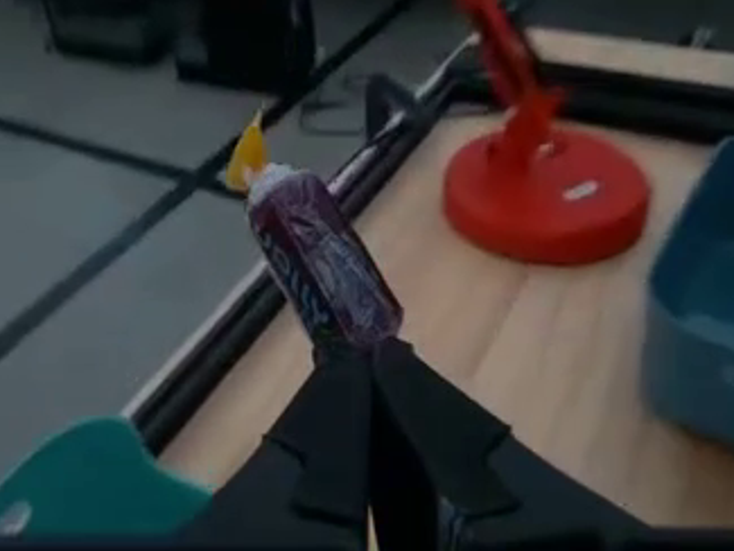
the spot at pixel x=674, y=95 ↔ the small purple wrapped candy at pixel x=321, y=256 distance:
0.6 m
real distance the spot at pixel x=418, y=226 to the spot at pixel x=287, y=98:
2.0 m
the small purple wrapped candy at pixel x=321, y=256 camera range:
0.1 m
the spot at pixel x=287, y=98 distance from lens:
2.5 m
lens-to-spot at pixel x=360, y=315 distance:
0.1 m
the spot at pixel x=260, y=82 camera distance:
2.5 m
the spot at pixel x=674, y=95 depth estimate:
0.7 m
